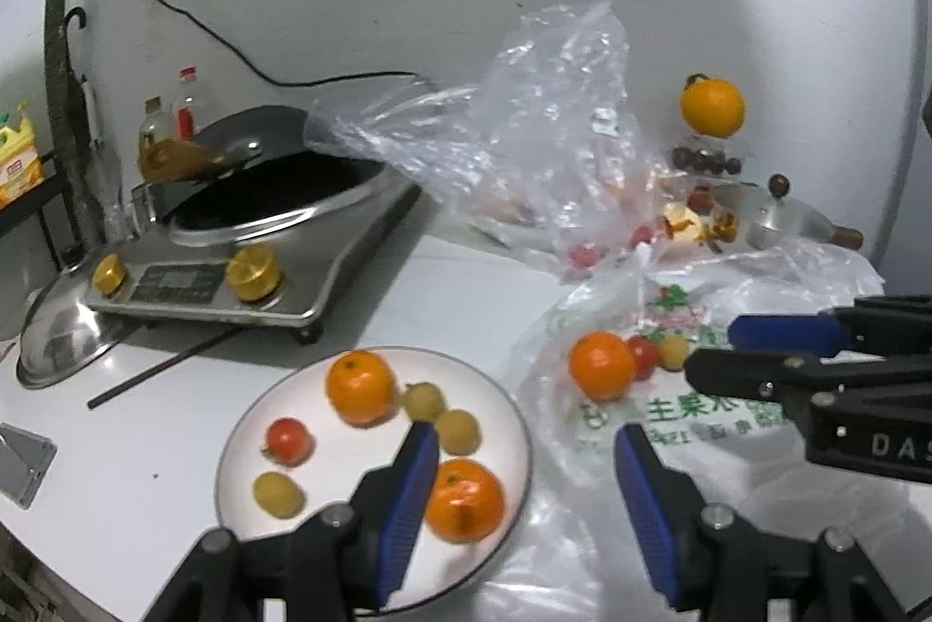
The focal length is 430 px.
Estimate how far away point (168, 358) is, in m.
0.304
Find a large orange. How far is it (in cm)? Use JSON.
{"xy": [359, 387], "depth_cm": 23.5}
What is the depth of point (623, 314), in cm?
32.9
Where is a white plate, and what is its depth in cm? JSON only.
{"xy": [344, 454], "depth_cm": 23.4}
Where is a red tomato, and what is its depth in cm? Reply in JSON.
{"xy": [290, 444], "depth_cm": 21.4}
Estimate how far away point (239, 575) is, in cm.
5.7
